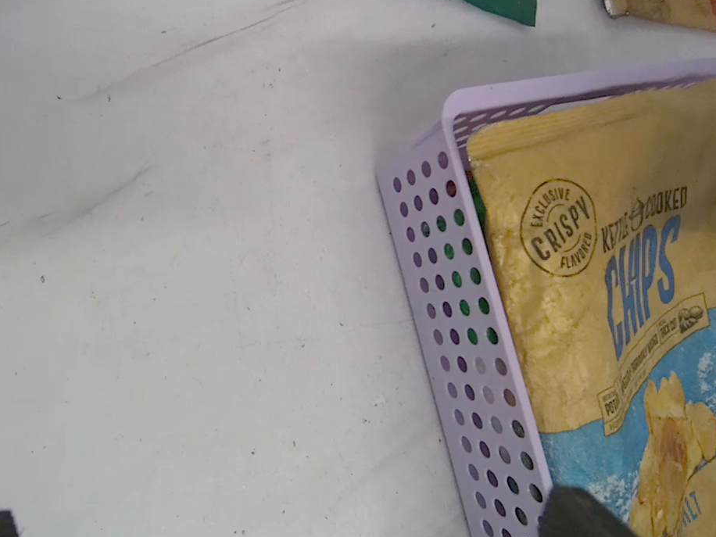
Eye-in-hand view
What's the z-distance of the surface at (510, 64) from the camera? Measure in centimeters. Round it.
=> 43 centimeters
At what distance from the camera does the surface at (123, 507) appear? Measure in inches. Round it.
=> 10 inches
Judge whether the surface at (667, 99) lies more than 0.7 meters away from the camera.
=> no
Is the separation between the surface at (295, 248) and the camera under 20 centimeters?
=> no
